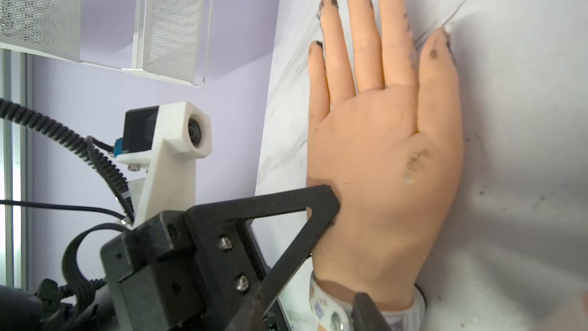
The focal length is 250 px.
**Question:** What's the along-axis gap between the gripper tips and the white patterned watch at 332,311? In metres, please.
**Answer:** 0.015 metres

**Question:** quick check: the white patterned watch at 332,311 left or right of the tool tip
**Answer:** right

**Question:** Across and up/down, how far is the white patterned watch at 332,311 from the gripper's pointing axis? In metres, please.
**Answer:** right by 0.012 metres, then down by 0.023 metres

